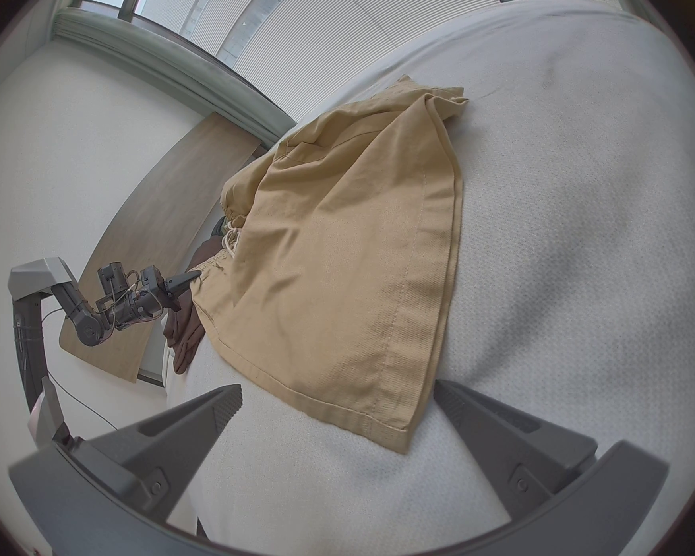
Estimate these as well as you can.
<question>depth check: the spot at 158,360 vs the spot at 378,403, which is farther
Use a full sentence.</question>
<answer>Of the spot at 158,360 and the spot at 378,403, the camera is farther from the spot at 158,360.</answer>
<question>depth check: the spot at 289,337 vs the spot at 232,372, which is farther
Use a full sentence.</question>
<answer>Of the spot at 289,337 and the spot at 232,372, the camera is farther from the spot at 232,372.</answer>
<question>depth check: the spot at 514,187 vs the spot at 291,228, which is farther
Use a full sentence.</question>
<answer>Of the spot at 514,187 and the spot at 291,228, the camera is farther from the spot at 291,228.</answer>
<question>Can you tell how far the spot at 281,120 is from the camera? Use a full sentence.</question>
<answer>The camera is separated from the spot at 281,120 by 40.2 inches.</answer>
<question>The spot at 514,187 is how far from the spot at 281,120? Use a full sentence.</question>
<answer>As the crow flies, the spot at 281,120 to the spot at 514,187 is 54.3 inches.</answer>
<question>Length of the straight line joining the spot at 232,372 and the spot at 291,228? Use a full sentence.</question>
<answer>The segment joining the spot at 232,372 and the spot at 291,228 has a length of 6.6 inches.</answer>
